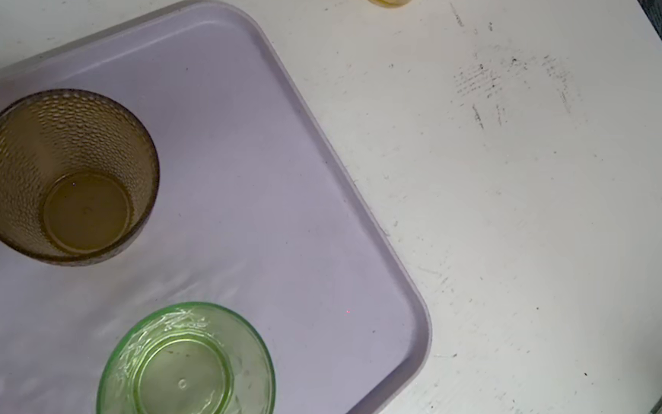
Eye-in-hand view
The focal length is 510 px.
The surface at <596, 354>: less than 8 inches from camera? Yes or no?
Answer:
No
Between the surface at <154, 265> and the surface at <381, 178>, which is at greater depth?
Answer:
surface at <381, 178>
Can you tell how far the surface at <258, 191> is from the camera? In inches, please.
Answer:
13.2
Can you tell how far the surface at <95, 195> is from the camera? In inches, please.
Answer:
11.9
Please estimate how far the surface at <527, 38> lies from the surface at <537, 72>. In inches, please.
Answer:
1.2
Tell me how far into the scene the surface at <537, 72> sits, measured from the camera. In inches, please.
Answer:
17.3
